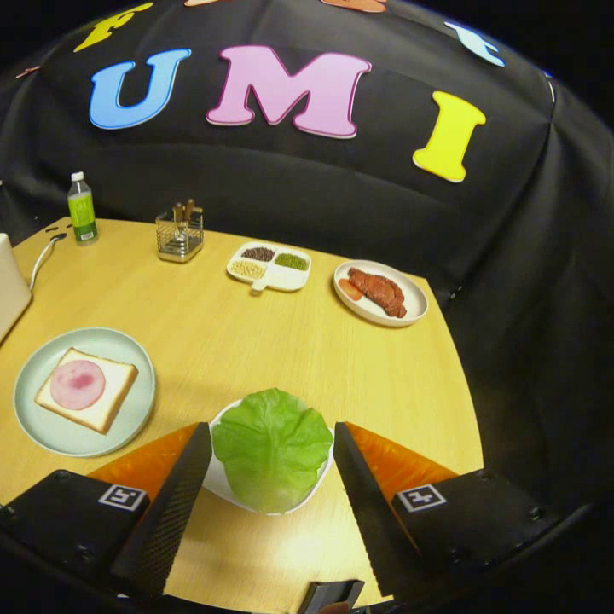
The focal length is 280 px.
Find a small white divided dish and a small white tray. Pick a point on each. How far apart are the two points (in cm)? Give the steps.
Small white divided dish: pixel (365, 308), depth: about 45.2 cm
Small white tray: pixel (282, 278), depth: about 51.8 cm
Gap in the image plane: about 15.3 cm
Depth gap = 51.8 - 45.2 = 6.6 cm
Distance = sqrt(gap in the image plane^2 + depth gap^2) = sqrt(15.3^2 + 6.6^2) = 16.7 cm
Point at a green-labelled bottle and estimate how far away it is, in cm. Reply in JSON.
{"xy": [81, 207], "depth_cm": 47.7}
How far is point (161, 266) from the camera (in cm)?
52.6
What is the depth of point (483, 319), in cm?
71.8
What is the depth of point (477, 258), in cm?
69.2
